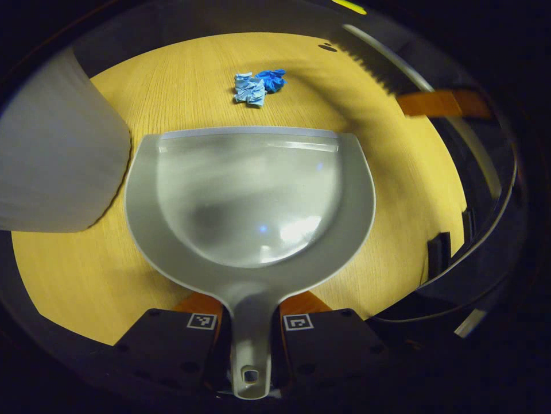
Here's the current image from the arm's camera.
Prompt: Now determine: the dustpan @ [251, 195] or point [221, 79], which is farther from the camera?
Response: point [221, 79]

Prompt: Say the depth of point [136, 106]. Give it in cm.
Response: 18.4

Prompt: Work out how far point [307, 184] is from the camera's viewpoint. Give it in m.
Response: 0.175

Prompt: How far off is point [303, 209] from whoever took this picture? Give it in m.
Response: 0.171

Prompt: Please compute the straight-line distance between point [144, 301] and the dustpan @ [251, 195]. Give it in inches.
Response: 7.5

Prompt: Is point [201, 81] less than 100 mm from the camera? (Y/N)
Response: N

